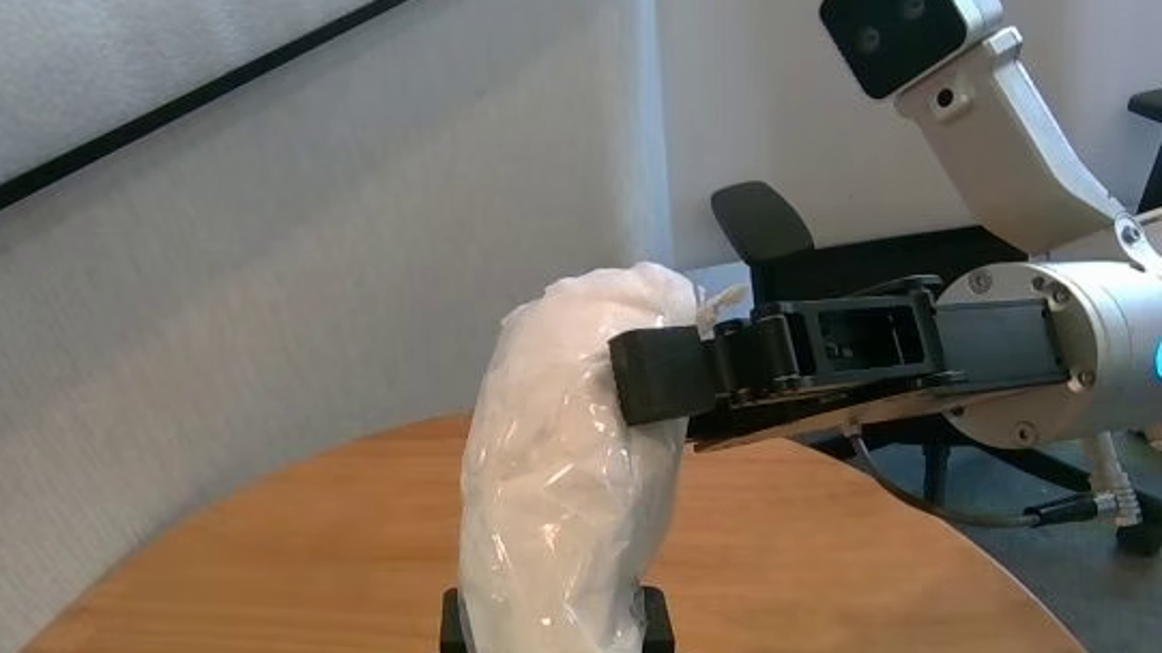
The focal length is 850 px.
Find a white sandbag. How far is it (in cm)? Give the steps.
Pixel: (568, 488)
Opposite edges: (464, 501), (664, 530)
Apparent span = sqrt((664 - 464)^2 + (530 - 501)^2) = 202 px
Real span ≈ 4.0 cm
Depth = focal length * real span / apparent span = 850 * 4.0 / 202 = 16.8 cm
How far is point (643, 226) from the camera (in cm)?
125.7
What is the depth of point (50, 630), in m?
0.523
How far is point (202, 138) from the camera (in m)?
0.583
